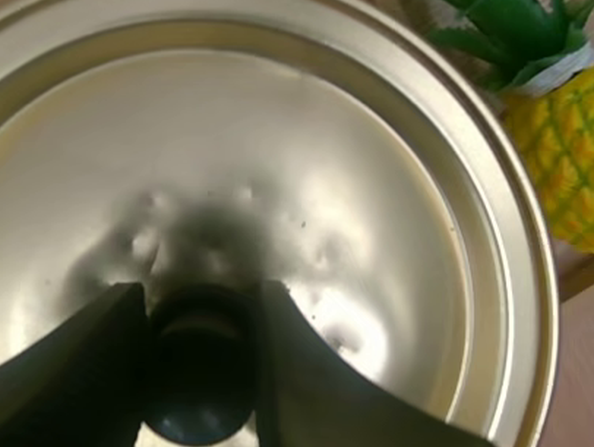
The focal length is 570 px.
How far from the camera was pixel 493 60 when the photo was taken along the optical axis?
0.606ft

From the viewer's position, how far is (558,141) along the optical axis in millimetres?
185

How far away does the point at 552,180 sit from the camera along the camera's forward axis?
0.191 m

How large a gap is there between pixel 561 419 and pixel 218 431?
0.200 meters

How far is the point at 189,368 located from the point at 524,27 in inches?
5.61

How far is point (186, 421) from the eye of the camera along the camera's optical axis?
118 millimetres

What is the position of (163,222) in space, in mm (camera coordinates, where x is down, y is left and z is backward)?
(0, 33, -138)

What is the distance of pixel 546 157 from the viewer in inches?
7.46

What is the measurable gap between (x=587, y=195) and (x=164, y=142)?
135 millimetres

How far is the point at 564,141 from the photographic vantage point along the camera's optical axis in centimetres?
18.4

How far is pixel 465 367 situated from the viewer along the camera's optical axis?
15.6cm

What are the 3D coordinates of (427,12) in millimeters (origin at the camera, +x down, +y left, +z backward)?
(-83, -51, -219)

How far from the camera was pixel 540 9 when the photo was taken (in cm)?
17.5

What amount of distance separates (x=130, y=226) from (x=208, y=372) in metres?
0.042

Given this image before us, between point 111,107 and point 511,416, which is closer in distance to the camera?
point 111,107

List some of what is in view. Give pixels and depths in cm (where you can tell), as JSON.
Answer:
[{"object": "golden lid", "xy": [226, 161]}, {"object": "dark knob", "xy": [196, 402], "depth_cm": 11.7}]
